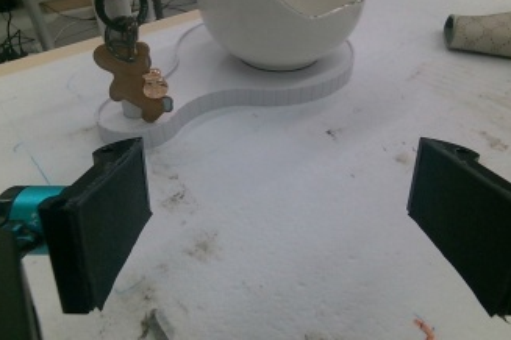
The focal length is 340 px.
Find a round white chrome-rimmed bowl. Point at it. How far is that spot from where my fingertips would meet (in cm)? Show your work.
Where the fingertips would meet: at (277, 175), depth ≈ 11.4 cm
Round white chrome-rimmed bowl: at (282, 10), depth ≈ 22.9 cm
Forward = object depth - fingertip depth = 22.9 - 11.4 = 11.5 cm
Right of the fingertips ≈ 1.3 cm
Down from the fingertips ≈ -10.4 cm
Straight-line distance = √(forward² + right² + down²) = √(11.5² + 1.3² + (-10.4)²) = 15.6 cm
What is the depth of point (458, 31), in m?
0.342
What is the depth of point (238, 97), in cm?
27.1
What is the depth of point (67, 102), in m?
0.276
